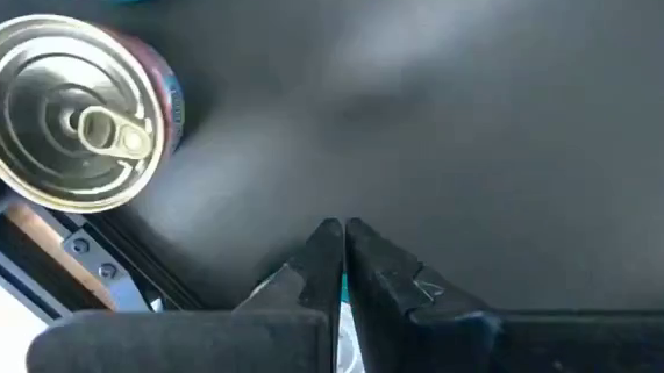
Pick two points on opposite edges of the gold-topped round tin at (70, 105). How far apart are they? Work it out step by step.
Actual size: about 8.1 cm
Edge pixels: (38, 203), (97, 27)
Size in the image = sqrt((97 - 38)^2 + (203 - 27)^2) = 186 px
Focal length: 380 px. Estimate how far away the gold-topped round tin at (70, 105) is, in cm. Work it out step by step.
Depth = focal length * actual size / size in the image = 380 * 8.1 / 186 = 16.5 cm
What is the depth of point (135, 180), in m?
0.172
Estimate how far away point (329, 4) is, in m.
0.189
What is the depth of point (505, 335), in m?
0.035
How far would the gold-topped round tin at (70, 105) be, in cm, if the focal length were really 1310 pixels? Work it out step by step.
Depth = focal length * actual size / size in the image = 1310 * 8.1 / 186 = 57.0 cm
